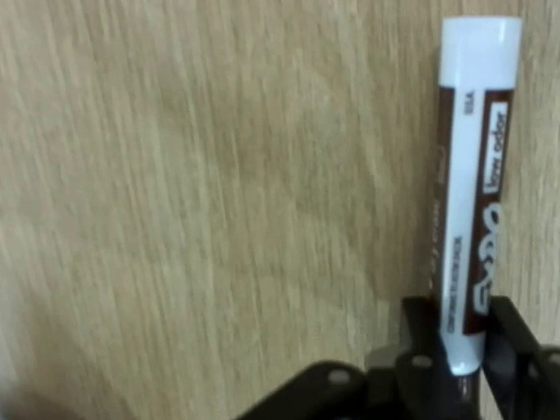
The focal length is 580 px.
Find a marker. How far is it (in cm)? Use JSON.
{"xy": [472, 199], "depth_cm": 13.8}
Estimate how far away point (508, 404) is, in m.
0.144
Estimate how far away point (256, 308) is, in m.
0.181
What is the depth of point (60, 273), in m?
0.182
